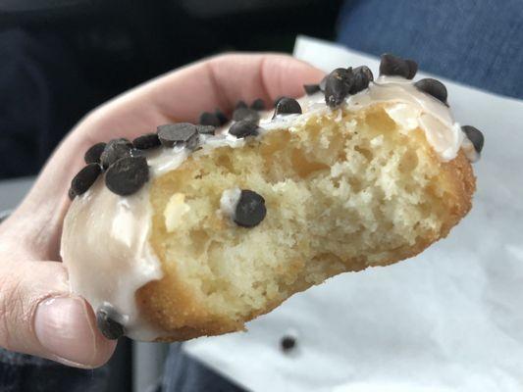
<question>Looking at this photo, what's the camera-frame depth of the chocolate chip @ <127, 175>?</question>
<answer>17.7cm</answer>
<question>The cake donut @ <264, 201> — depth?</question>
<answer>18.3cm</answer>
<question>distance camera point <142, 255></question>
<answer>17.2cm</answer>
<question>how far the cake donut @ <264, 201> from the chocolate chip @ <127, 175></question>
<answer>2.6cm</answer>
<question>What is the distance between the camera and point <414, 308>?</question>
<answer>24.7cm</answer>
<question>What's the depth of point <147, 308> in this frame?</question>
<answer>17.6cm</answer>
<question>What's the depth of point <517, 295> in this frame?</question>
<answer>23.1cm</answer>
